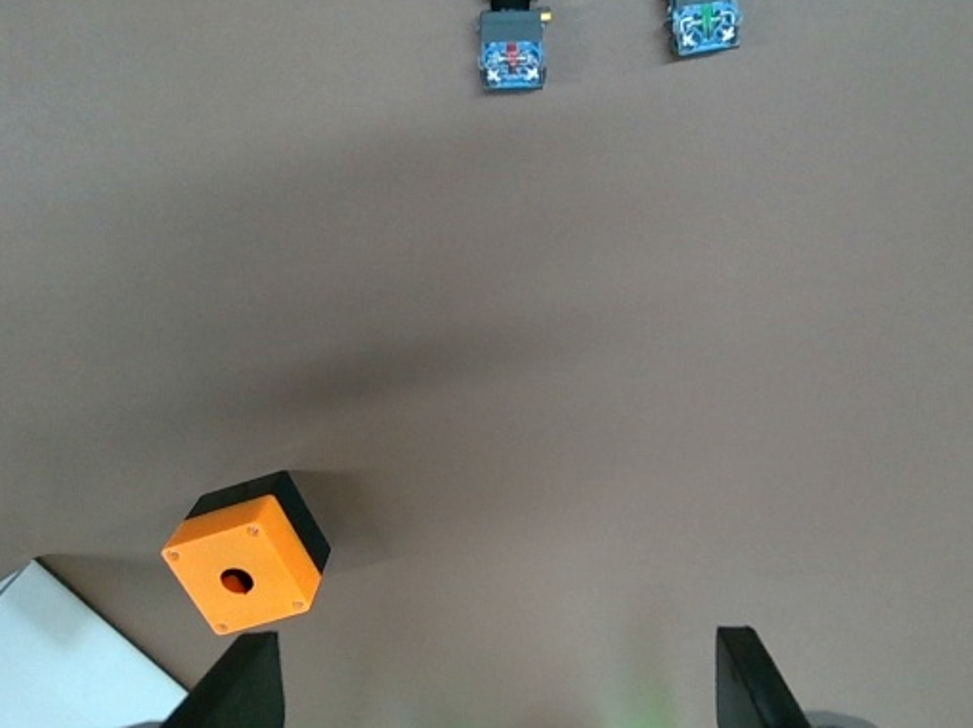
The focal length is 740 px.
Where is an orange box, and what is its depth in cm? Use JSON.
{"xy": [247, 553], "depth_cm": 47.8}
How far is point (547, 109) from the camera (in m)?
0.428
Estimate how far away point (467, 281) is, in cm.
47.0
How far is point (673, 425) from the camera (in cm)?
51.6
